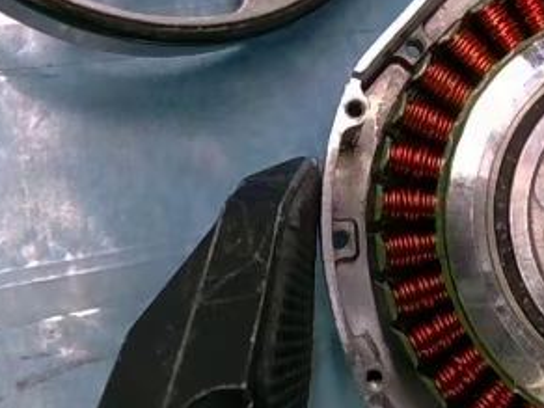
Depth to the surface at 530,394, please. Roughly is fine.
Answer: 99 mm.
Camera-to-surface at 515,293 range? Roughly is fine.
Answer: 99 mm.
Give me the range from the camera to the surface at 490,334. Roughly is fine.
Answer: 99 mm.
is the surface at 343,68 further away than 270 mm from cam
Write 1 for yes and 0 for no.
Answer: 0
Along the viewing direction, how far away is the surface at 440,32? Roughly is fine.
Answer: 105 mm.
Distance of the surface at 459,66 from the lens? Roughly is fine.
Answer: 103 mm.
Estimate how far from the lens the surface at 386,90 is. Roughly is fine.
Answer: 106 mm.
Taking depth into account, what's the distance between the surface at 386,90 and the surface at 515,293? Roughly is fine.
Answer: 34 mm.
